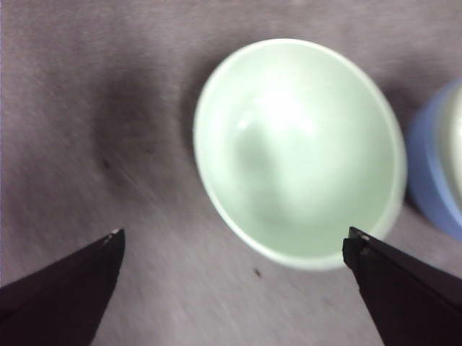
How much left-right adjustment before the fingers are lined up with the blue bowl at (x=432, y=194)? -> 14.4 cm right
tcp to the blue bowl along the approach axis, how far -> 10.7 cm
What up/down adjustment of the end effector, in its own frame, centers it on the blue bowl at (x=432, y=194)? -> 2.8 cm down
